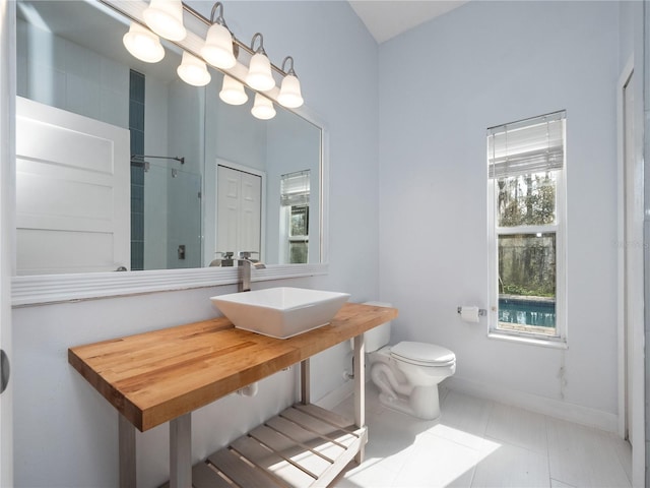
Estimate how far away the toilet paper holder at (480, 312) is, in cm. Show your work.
Edges: (456, 310), (486, 312)
Physical size ≈ 22.2 cm
Size in the image = √((486 − 456)² + (312 − 310)²) = 30 px
Focal length ≈ 300 px
Distance = focal length × physical size ÷ size in the image = 300 × 22.2 ÷ 30 = 222.0 cm
